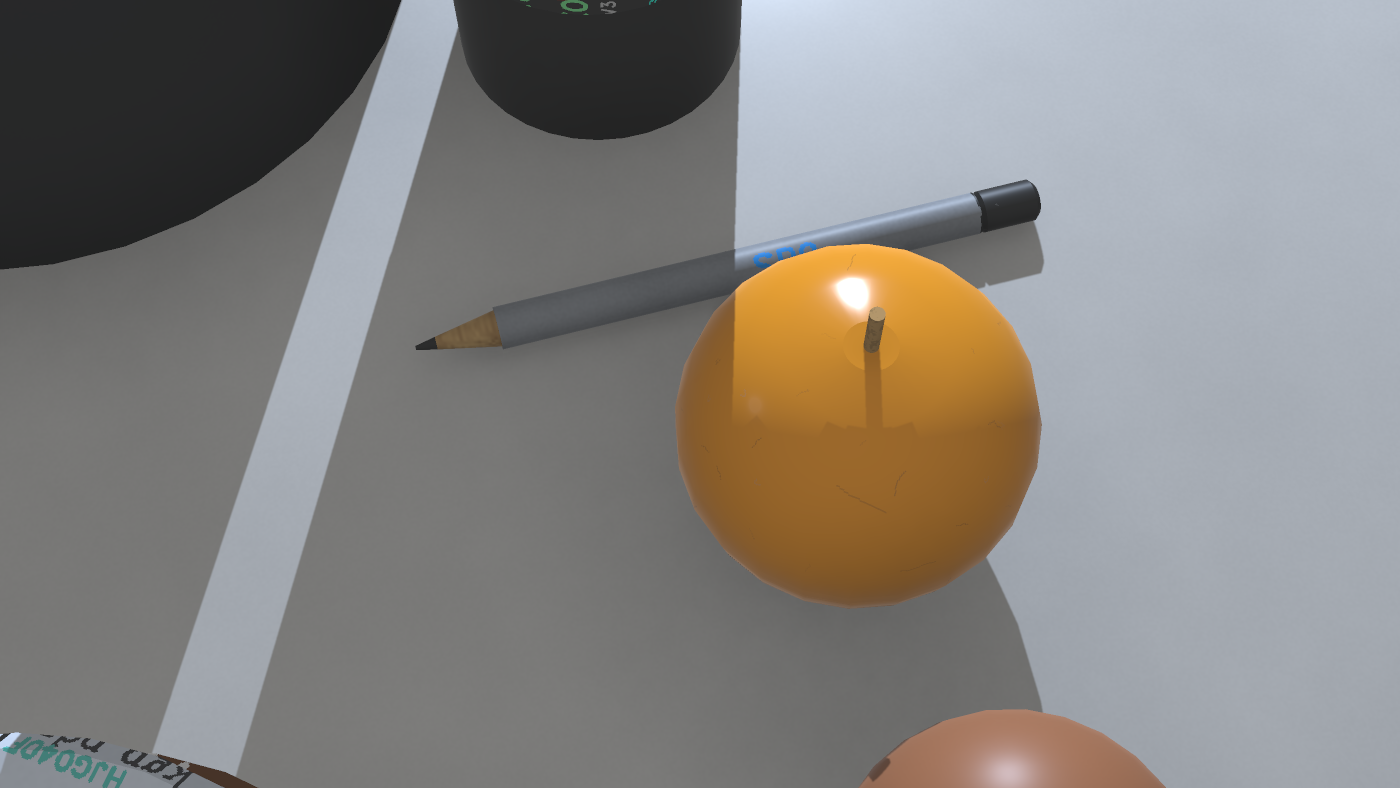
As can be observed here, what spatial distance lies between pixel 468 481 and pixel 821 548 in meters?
0.08

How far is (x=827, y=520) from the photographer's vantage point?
0.884ft

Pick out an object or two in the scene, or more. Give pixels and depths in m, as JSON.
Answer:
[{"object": "pen", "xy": [735, 269], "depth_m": 0.334}]

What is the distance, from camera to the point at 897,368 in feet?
0.88

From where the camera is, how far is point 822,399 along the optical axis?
10.54 inches

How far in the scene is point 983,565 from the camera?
31.5cm

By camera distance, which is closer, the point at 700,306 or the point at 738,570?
the point at 738,570

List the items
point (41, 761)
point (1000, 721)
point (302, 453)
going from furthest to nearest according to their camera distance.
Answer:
1. point (302, 453)
2. point (1000, 721)
3. point (41, 761)

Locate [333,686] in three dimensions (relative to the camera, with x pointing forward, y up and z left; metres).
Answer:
(0.304, -0.051, 0.064)

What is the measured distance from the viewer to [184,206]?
34.3 cm

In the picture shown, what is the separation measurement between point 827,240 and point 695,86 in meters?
0.04

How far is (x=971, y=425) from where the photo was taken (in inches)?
10.62

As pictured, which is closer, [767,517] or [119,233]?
[767,517]

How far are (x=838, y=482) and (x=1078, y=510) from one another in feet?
0.24

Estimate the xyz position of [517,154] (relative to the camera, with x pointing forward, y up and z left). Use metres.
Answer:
(0.355, 0.049, 0.037)

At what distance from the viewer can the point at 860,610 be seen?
12.25 inches

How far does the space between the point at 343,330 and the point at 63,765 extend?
0.19 meters

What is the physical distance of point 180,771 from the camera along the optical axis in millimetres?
158
